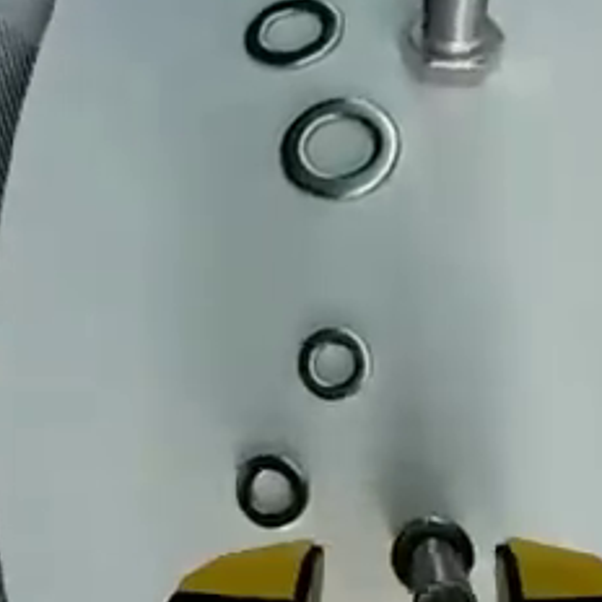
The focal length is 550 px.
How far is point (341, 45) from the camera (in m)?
0.177
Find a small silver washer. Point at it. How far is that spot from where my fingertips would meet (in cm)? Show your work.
Where the fingertips would meet: at (430, 526), depth ~ 12.8 cm
Small silver washer: at (359, 110), depth ~ 16.7 cm
Ahead = object depth - fingertip depth = 16.7 - 12.8 = 3.9 cm
Right of the fingertips ~ -1.9 cm
Down from the fingertips ~ -11.6 cm
Straight-line distance = sqrt(ahead**2 + right**2 + down**2) = sqrt(3.9**2 + (-1.9)**2 + (-11.6)**2) = 12.4 cm
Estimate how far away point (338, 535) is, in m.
0.132
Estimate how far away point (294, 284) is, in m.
0.152
